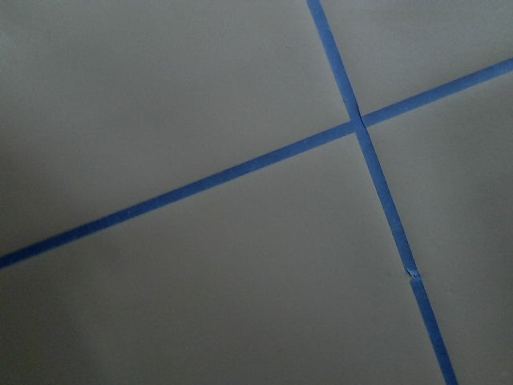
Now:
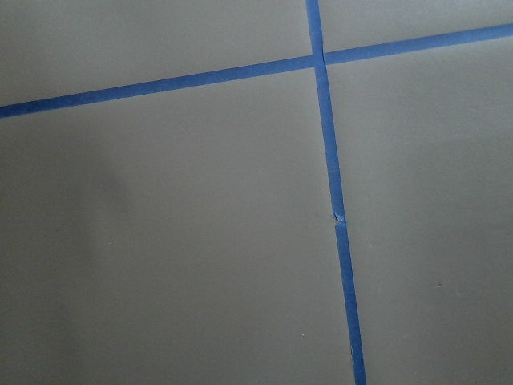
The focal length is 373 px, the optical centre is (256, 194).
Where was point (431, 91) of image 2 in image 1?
[476, 130]
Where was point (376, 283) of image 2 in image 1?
[463, 329]
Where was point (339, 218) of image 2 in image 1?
[412, 273]
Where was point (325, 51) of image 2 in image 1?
[363, 114]
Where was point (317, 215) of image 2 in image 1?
[390, 275]
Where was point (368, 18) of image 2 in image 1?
[397, 72]
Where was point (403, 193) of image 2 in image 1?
[471, 235]
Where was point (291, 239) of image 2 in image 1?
[368, 304]
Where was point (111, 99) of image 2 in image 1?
[160, 206]
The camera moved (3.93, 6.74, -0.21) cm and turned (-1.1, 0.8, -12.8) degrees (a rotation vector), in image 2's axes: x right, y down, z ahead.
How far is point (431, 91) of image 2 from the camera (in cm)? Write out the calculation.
Same point in image 1: (476, 130)
Lens distortion: small
Without the rotation = (476, 130) rotated by (1.1, -0.8, 12.8) degrees = (479, 173)
Shift in y = 173 - 91 = 82 px
Pixels from centre = 173 - 194 = -21 px
Depth = (focal length * move down - pixels from centre * move ahead) / shift = (373 * 6.74 - (-21) * (-0.21)) / 82 = (2514.02 - 4.41) / 82 = 2509.61 / 82 = 30.6 cm
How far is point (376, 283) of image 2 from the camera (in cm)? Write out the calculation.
Same point in image 1: (463, 329)
Lens distortion: small
Without the rotation = (463, 329) rotated by (1.1, -0.8, 12.8) degrees = (421, 361)
Shift in y = 361 - 283 = 78 px
Pixels from centre = 361 - 194 = 167 px
Depth = (focal length * move down - pixels from centre * move ahead) / shift = (373 * 6.74 - 167 * (-0.21)) / 78 = (2514.02 - (-35.07)) / 78 = 2549.09 / 78 = 32.7 cm
